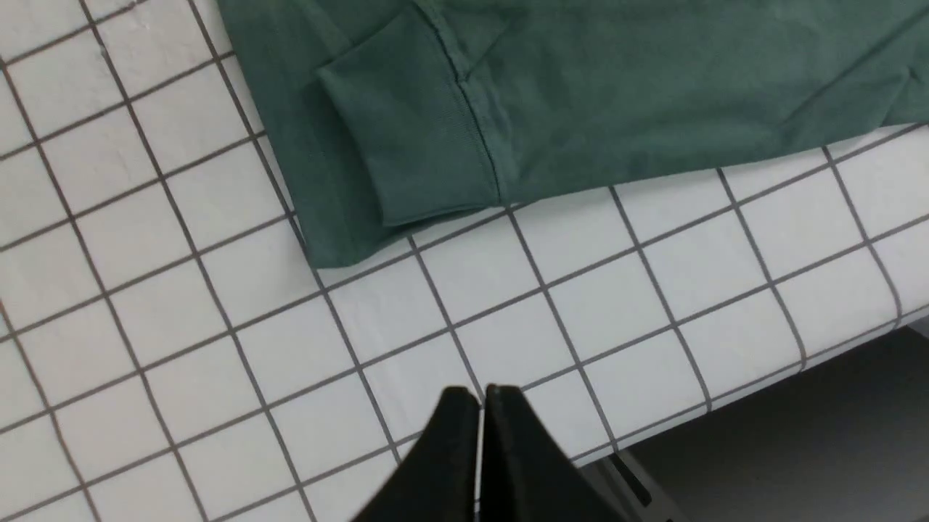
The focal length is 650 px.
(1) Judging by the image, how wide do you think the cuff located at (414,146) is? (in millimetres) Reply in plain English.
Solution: The cuff located at (414,146) is roughly 55 millimetres across.
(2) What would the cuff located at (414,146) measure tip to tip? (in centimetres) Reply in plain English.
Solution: The maximum extent of the cuff located at (414,146) is roughly 8.9 centimetres.
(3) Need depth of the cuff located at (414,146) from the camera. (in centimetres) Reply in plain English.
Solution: In camera coordinates, the cuff located at (414,146) has a depth of 30.5 centimetres.
